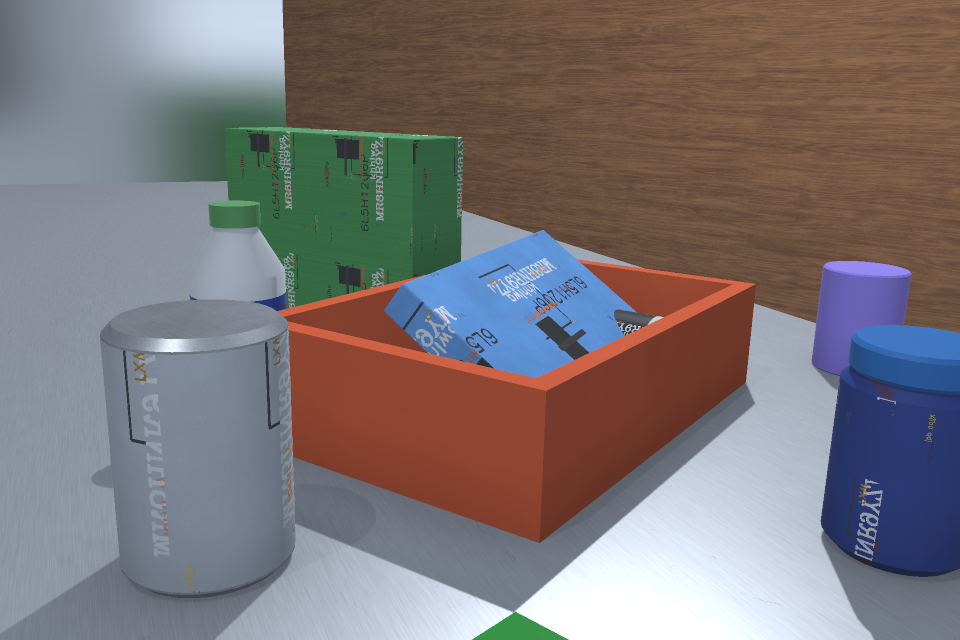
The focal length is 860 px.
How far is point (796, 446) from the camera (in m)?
0.525
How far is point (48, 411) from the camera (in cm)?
55.3
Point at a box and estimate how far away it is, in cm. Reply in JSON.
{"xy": [350, 204], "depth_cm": 66.9}
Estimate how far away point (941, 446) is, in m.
0.361
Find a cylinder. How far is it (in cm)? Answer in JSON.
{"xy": [855, 307], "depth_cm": 64.7}
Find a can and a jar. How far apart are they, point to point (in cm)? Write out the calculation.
Can: pixel (200, 444), depth ≈ 33.4 cm
Jar: pixel (897, 452), depth ≈ 36.8 cm
Gap across the image ≈ 28.6 cm
Depth gap = 36.8 - 33.4 = 3.4 cm
Total distance = √(gap across the image² + depth gap²) = √(28.6² + 3.4²) = 28.8 cm
